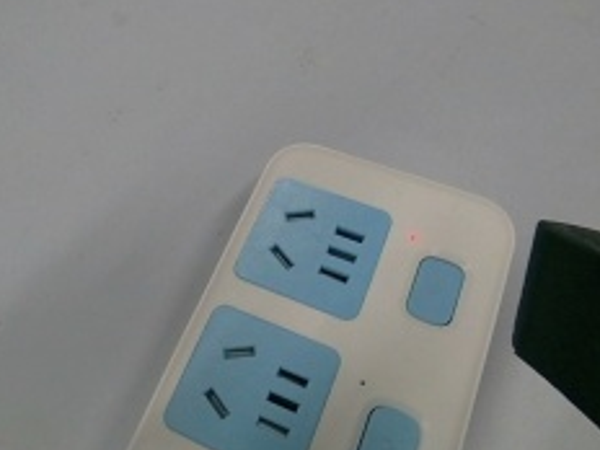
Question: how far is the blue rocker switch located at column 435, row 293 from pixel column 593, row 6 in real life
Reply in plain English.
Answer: approx 15.4 centimetres

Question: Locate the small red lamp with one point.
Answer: column 415, row 234

